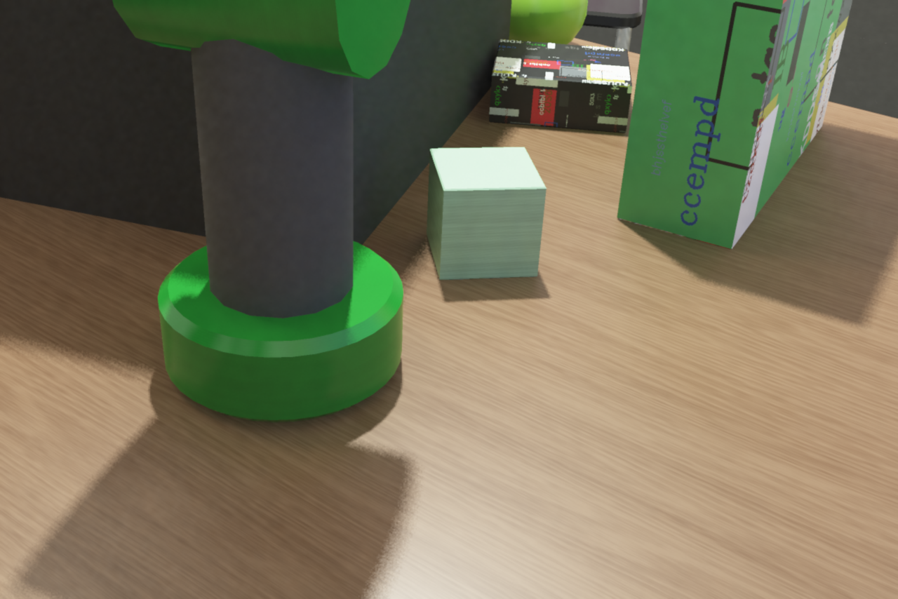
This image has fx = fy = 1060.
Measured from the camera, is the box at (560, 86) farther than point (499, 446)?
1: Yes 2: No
1
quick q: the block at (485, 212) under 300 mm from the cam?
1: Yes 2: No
2
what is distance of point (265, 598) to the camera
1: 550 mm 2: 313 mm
2
